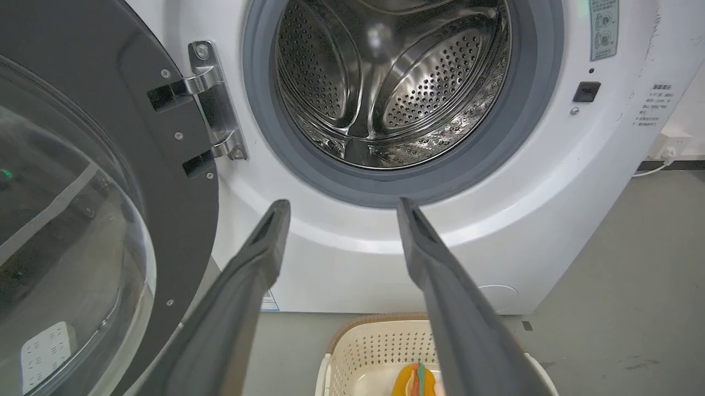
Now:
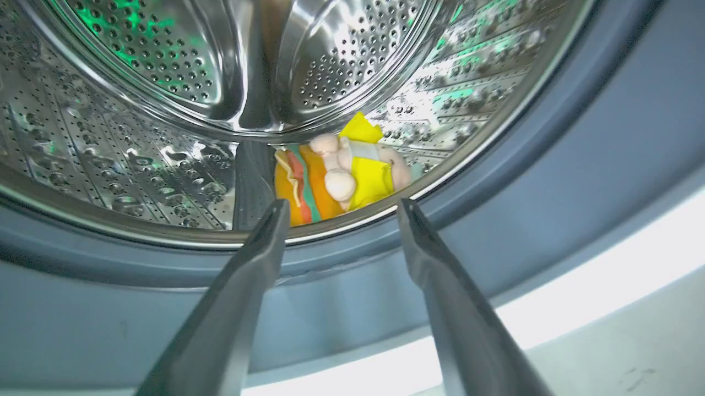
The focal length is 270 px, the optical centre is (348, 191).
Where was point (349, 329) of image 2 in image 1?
[398, 193]
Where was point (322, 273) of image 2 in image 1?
[389, 180]
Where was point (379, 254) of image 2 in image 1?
[415, 174]
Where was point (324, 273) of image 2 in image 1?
[390, 180]
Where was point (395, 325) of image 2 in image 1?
[417, 191]
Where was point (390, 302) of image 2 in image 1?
[417, 186]
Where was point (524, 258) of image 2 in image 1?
[473, 164]
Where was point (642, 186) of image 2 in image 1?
[508, 128]
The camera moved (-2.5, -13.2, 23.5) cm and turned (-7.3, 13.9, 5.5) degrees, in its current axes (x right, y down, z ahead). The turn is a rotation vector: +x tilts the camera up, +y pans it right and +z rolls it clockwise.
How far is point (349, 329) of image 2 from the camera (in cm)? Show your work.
Match in image 1: (398, 193)
Lens distortion: small
With the camera's turn undone = (398, 193) rotated by (7.3, -13.9, -5.5) degrees = (330, 157)
Parallax in y = 157 - 329 = -172 px
Pixels from centre = 157 - 191 = -34 px
Depth = (focal length * move down - pixels from centre * move ahead) / parallax = (270 * (-13.2) - (-34) * 23.5) / (-172) = (-3564 - (-799)) / (-172) = -2765 / (-172) = 16.1 cm
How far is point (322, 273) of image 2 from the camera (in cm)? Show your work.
Match in image 1: (389, 180)
Lens distortion: small
With the camera's turn undone = (389, 180) rotated by (7.3, -13.9, -5.5) degrees = (320, 144)
Parallax in y = 144 - 273 = -129 px
Pixels from centre = 144 - 191 = -47 px
Depth = (focal length * move down - pixels from centre * move ahead) / parallax = (270 * (-13.2) - (-47) * 23.5) / (-129) = (-3564 - (-1104.5)) / (-129) = -2459.5 / (-129) = 19.1 cm
